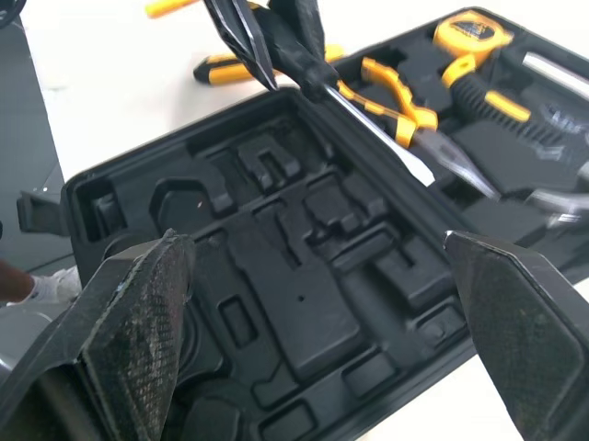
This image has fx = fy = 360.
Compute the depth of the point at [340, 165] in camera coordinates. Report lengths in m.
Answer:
The depth is 0.243m.
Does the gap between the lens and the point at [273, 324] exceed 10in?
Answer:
No
